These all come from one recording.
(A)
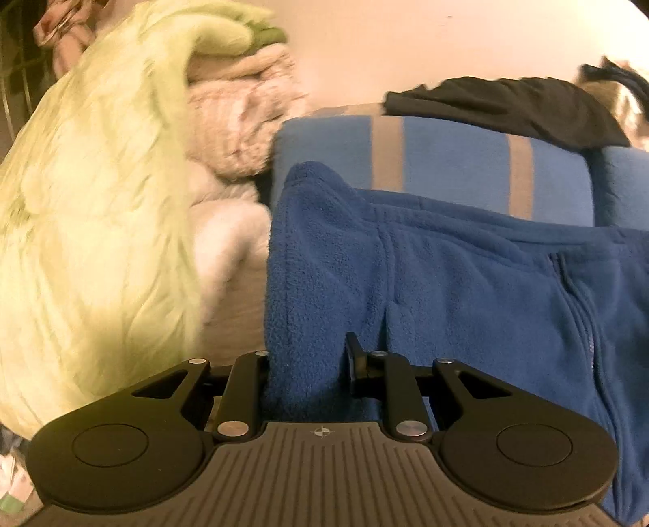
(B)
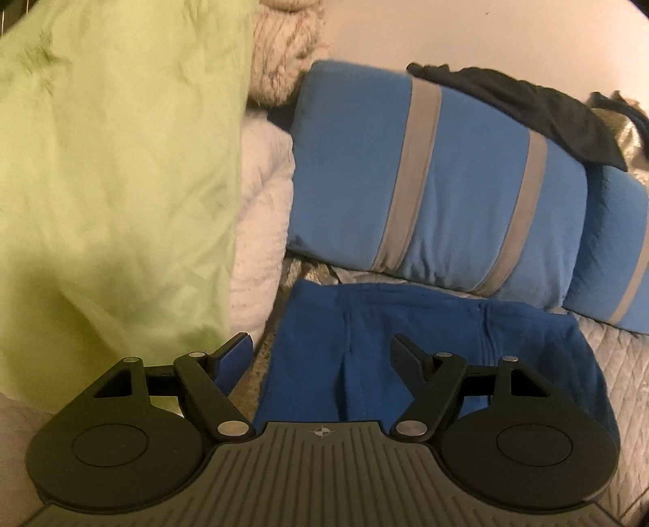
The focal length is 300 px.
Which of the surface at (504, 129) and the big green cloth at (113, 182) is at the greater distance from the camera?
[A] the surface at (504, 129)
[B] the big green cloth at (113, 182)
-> [A]
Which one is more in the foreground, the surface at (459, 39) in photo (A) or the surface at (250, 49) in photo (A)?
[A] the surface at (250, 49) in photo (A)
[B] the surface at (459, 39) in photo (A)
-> [A]
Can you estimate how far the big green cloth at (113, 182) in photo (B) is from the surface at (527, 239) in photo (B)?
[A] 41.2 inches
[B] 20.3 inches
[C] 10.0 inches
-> [B]
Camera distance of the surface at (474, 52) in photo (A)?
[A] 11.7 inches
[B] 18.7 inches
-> [B]
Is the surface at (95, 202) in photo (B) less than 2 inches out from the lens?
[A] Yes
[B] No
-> [B]
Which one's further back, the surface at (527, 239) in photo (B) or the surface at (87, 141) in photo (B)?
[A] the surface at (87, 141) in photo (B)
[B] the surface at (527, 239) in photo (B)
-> [B]
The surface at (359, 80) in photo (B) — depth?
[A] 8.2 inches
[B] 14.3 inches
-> [B]
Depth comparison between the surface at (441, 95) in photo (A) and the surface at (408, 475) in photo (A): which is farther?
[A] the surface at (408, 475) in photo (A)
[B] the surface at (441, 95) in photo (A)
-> [B]
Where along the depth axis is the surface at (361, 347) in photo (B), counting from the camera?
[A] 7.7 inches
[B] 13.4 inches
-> [B]
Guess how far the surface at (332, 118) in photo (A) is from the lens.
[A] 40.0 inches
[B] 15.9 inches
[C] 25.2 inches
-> [B]
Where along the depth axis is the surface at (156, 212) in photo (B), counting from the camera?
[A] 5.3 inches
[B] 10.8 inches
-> [A]
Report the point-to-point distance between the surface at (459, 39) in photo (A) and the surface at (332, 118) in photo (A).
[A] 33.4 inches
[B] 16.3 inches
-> [B]
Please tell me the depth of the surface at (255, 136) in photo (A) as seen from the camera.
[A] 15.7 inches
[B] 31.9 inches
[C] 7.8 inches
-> [A]
